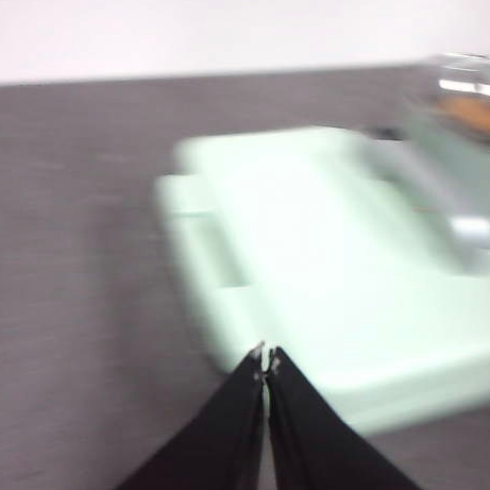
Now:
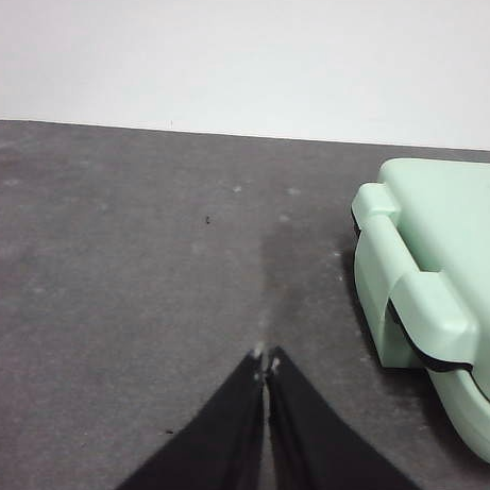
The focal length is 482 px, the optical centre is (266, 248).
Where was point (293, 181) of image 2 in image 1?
[110, 142]
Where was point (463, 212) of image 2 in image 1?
[256, 208]
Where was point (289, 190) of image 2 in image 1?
[107, 157]
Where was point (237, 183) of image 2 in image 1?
[47, 155]
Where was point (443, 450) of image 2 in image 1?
hidden
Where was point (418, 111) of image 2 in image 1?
[231, 38]
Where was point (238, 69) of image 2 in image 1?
[22, 9]
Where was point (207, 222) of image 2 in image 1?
[19, 218]
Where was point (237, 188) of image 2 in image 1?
[48, 163]
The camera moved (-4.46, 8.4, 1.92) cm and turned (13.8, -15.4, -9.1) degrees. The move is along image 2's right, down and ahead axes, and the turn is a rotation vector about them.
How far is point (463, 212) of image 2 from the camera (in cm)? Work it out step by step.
Match in image 1: (256, 208)
Lens distortion: small
Corrected for the turn = (256, 208) rotated by (-13.8, 15.4, 9.1) degrees = (386, 335)
Shift in y = 335 - 212 = 123 px
Pixels from centre = 335 - 248 = 87 px
Depth = (focal length · move down - pixels from centre · move ahead) / shift = (482 · 8.4 - 87 · 1.92) / 123 = (4048.8 - 167.04) / 123 = 3881.76 / 123 = 31.6 cm
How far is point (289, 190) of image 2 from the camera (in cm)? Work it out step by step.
Match in image 1: (107, 157)
Lens distortion: small
Corrected for the turn = (107, 157) rotated by (-13.8, 15.4, 9.1) degrees = (250, 263)
Shift in y = 263 - 190 = 73 px
Pixels from centre = 263 - 248 = 15 px
Depth = (focal length · move down - pixels from centre · move ahead) / shift = (482 · 8.4 - 15 · 1.92) / 73 = (4048.8 - 28.8) / 73 = 4020 / 73 = 55.1 cm
